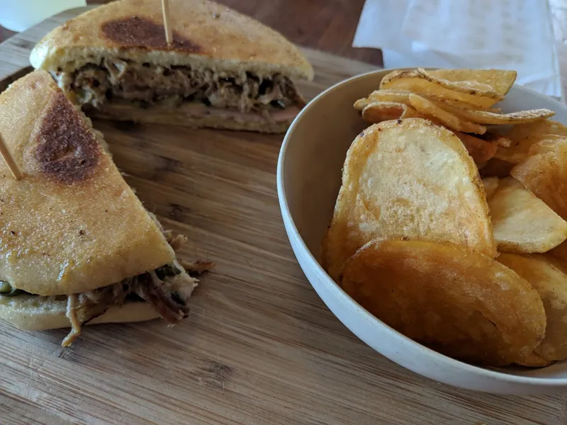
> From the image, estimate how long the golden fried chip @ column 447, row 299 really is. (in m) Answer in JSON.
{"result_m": 0.06}
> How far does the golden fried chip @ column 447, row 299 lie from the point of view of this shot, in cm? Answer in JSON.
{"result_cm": 20}
